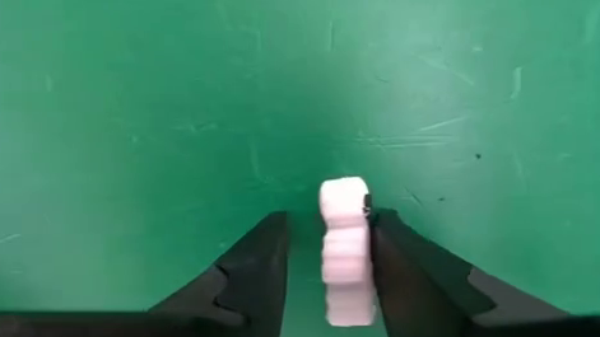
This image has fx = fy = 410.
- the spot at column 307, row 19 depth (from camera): 10.4 centimeters.
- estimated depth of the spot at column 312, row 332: 10.9 centimeters.
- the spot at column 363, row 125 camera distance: 10.5 centimeters.
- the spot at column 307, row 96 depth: 10.5 centimeters.
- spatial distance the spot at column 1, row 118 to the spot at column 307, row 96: 8.2 centimeters.
